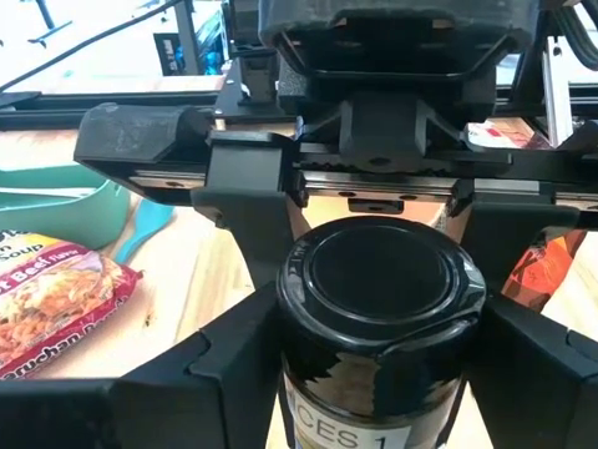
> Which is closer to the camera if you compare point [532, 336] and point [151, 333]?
point [532, 336]
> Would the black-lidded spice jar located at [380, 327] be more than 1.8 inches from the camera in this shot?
yes
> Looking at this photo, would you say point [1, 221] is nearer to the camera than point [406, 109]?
no
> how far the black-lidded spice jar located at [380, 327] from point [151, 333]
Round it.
about 10 inches
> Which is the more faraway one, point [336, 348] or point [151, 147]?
point [151, 147]
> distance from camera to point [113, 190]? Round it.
about 14 inches
